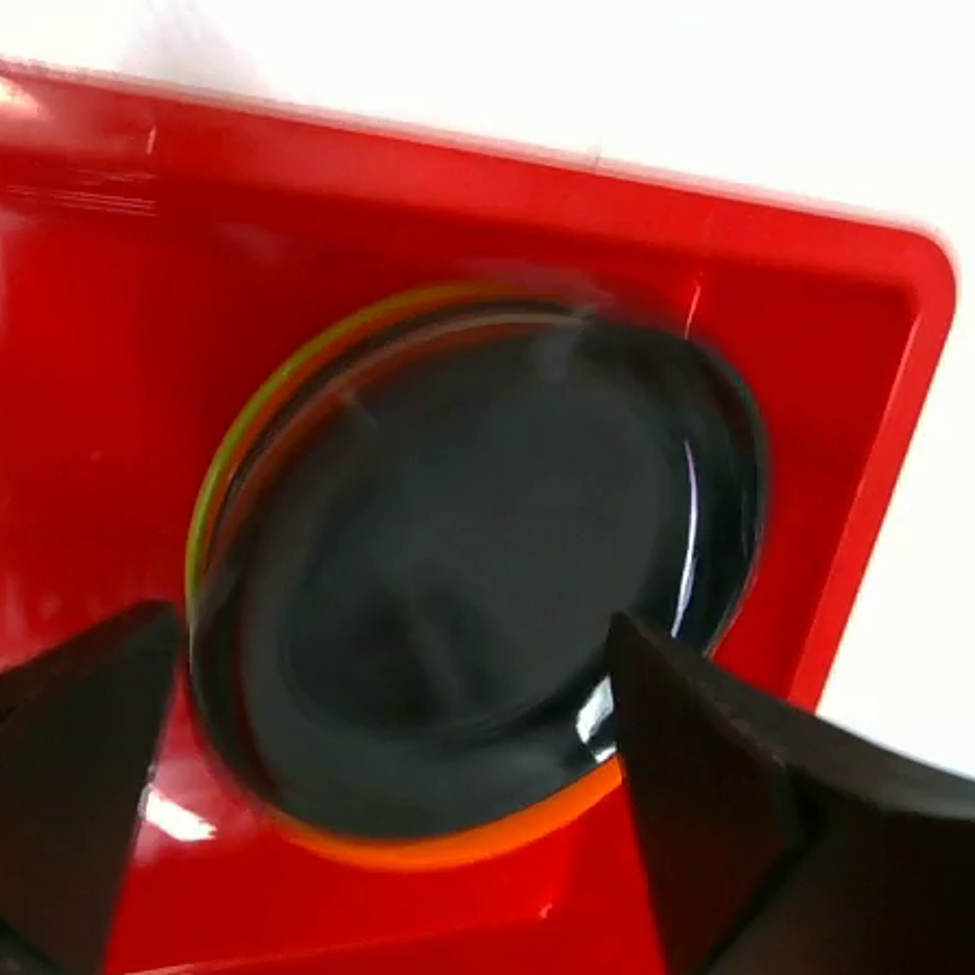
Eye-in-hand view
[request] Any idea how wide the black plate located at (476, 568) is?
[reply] That'd be about 14.7 centimetres.
